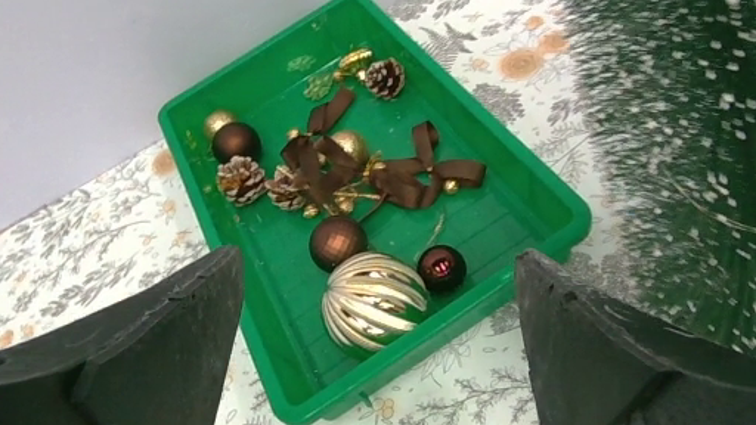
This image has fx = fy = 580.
The dark brown bauble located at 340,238: which way does the green tray located at 523,208 have to move to get there, right or left?
=> left
Which direction, right or left, gets the green tray located at 523,208 over to the frosted pine cone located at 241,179?
=> left
Would you say the frosted pine cone is wider than 3 cm?
=> yes
